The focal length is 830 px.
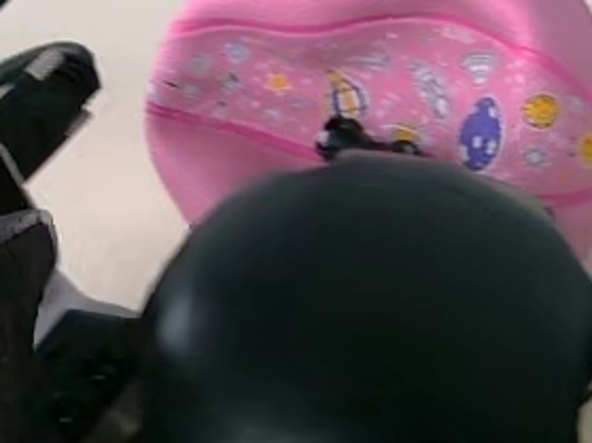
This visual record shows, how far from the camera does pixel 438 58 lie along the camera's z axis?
0.912 feet

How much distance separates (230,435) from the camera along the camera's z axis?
0.07 meters

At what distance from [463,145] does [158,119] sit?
4.91 inches

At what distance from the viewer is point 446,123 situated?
278 millimetres

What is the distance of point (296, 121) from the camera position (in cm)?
31.8

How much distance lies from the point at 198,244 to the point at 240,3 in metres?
0.23

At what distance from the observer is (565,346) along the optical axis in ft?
0.24

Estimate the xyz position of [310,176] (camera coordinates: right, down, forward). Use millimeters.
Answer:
(1, -5, 87)

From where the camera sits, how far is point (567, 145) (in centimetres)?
25.2

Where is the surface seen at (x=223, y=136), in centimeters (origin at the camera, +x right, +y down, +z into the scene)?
(-2.8, -3.3, 32.0)

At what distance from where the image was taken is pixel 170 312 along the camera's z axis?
78mm

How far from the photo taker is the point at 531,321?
0.07 metres

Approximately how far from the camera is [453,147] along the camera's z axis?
273 mm

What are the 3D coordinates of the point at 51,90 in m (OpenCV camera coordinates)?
(-0.054, -0.029, 0.180)
